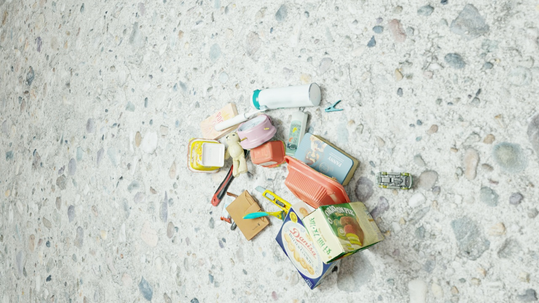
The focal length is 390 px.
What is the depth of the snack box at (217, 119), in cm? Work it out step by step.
Opposite edges: (202, 135), (237, 112)
True span across the view ~ 14.6 cm
Span in the image = sqrt((237 - 202)**2 + (135 - 112)**2) = 42 px
Distance from the camera = focal length * true span / span in the image = 390 * 14.6 / 42 = 135.6 cm
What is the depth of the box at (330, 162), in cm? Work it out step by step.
Opposite edges: (299, 143), (353, 173)
True span across the view ~ 17.1 cm
Span in the image = sqrt((353 - 299)**2 + (173 - 143)**2) = 62 px
Distance from the camera = focal length * true span / span in the image = 390 * 17.1 / 62 = 107.6 cm
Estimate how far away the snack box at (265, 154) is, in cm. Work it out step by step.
Opposite edges: (250, 154), (285, 154)
True span across the view ~ 10.8 cm
Span in the image = 285 - 250 = 35 px
Distance from the camera = focal length * true span / span in the image = 390 * 10.8 / 35 = 120.3 cm
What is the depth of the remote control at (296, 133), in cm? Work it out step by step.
Opposite edges: (300, 111), (292, 156)
True span across the view ~ 13.7 cm
Span in the image = sqrt((300 - 292)**2 + (156 - 111)**2) = 46 px
Distance from the camera = focal length * true span / span in the image = 390 * 13.7 / 46 = 116.2 cm
